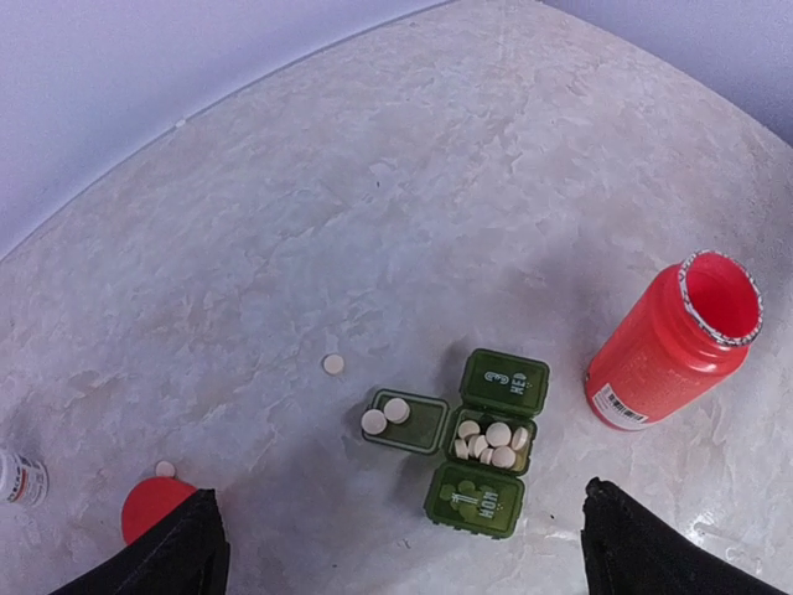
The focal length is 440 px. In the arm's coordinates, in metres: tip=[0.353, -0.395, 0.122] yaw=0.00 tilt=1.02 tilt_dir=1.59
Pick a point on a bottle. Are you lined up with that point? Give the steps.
Bottle: at (687, 335)
Spot straight below the gripper: (413, 529)
Offset right in the picture: about 0.105 m
Offset up in the picture: about 0.052 m
Picture right, in the arm's axes = (cos(yaw), sin(yaw)) = (cos(0.00), sin(0.00)) = (1.000, 0.000)
Picture up, in the arm's axes = (-sin(yaw), cos(yaw)) = (0.000, 1.000)
Move = offset right * picture right + offset up * picture up = 0.105 * (1.000, 0.000) + 0.052 * (0.000, 1.000) = (0.105, 0.052) m
New position = tip + move = (0.353, -0.395) + (0.105, 0.052) = (0.458, -0.343) m
Distance to move = sqrt(0.105^2 + 0.052^2) = 0.117 m
Lined up (within 0.02 m)? 0.117 >= 0.02, so no
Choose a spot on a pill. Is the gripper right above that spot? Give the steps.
Pill: at (499, 434)
Spot straight below the gripper: (413, 529)
Offset right in the picture: about 0.043 m
Offset up in the picture: about 0.043 m
Picture right, in the arm's axes = (cos(yaw), sin(yaw)) = (cos(0.00), sin(0.00)) = (1.000, 0.000)
Picture up, in the arm's axes = (-sin(yaw), cos(yaw)) = (0.000, 1.000)
Move = offset right * picture right + offset up * picture up = 0.043 * (1.000, 0.000) + 0.043 * (0.000, 1.000) = (0.043, 0.043) m
New position = tip + move = (0.353, -0.395) + (0.043, 0.043) = (0.396, -0.352) m
Distance to move = sqrt(0.043^2 + 0.043^2) = 0.061 m
Lined up (within 0.02 m)? 0.061 >= 0.02, so no
